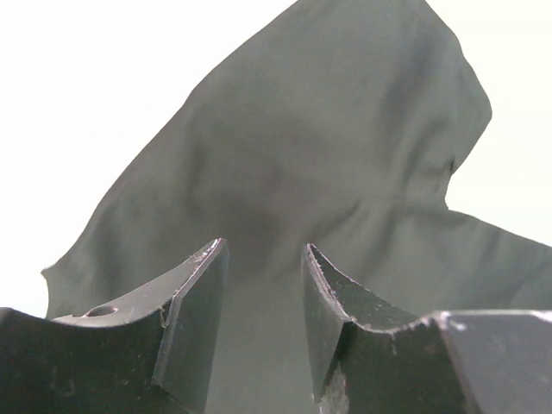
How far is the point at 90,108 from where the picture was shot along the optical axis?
17.4cm

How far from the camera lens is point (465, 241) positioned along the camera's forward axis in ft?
0.824

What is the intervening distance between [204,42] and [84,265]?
13.9cm

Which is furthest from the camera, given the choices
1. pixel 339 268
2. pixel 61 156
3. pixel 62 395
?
pixel 339 268

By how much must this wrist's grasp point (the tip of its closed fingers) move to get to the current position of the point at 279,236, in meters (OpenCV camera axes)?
(0.008, -0.001, 0.063)

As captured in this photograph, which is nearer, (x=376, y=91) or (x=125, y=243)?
(x=125, y=243)

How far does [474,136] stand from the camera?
23.6 centimetres

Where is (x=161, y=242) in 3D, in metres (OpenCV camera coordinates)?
(-0.065, 0.018, 0.195)

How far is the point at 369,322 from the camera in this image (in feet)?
0.217

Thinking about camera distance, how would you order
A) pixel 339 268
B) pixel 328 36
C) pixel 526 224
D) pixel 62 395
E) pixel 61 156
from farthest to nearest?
pixel 526 224 > pixel 339 268 > pixel 328 36 > pixel 61 156 > pixel 62 395

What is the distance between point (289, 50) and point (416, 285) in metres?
0.182

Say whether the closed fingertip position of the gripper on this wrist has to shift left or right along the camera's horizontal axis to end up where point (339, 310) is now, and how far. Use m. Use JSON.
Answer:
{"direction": "right", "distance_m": 0.020}

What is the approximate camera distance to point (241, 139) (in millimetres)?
196

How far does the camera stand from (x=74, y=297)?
0.616 ft

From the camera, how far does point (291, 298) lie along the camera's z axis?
8.77 inches

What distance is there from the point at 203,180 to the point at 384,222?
0.123m

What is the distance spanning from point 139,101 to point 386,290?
7.87 inches

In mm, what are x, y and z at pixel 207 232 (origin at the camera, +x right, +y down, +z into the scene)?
(-39, 13, 201)

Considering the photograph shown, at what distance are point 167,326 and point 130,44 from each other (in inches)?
6.19

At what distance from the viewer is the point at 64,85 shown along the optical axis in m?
0.169

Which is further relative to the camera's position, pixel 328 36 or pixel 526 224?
pixel 526 224

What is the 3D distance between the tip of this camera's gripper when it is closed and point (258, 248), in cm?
6.2

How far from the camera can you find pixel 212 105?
18.8 centimetres

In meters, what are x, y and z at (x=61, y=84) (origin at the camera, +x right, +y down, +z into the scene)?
(-0.107, -0.063, 0.169)

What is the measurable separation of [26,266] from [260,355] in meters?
0.147

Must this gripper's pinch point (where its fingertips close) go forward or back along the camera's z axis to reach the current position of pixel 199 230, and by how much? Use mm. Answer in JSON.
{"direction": "forward", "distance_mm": 50}

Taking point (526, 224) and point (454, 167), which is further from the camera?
point (526, 224)
